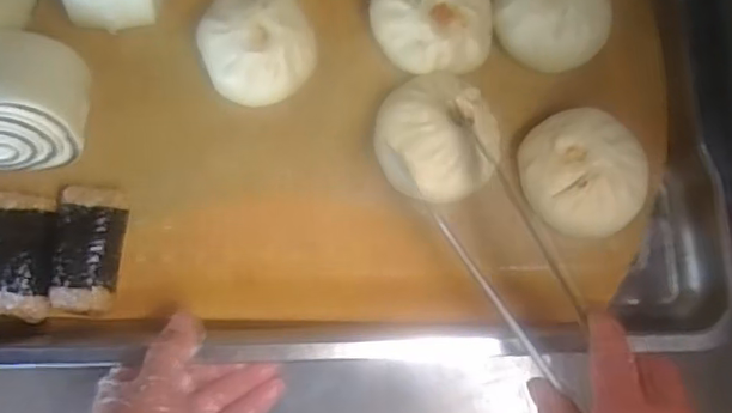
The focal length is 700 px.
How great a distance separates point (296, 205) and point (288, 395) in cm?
72.3

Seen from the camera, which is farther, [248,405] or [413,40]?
[413,40]

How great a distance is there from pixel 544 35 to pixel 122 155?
1.044 feet

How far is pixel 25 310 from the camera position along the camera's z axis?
455 mm

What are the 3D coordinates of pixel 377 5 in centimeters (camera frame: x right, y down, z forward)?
(0.8, -14.7, 50.5)

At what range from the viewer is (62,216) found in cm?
47.0

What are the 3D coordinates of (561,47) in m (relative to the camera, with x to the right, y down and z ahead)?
(0.140, -0.116, 0.512)

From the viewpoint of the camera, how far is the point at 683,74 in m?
0.51

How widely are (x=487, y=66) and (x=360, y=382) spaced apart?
2.569 ft

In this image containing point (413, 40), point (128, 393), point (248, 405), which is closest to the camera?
point (128, 393)

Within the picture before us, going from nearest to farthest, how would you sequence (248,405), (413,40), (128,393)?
(128,393)
(248,405)
(413,40)

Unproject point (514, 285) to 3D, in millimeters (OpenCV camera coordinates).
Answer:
(101, 53, 489)

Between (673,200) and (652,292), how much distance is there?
69mm

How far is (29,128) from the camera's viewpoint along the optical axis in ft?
1.49

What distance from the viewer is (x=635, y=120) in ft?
1.72

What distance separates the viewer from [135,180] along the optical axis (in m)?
0.50

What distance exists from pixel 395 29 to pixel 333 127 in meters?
0.09

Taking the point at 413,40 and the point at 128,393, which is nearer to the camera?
the point at 128,393

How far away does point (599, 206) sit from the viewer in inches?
19.15

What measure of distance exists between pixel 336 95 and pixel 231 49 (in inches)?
3.63

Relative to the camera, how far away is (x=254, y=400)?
45.7cm

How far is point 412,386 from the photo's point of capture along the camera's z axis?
4.002 feet

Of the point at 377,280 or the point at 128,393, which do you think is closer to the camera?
the point at 128,393
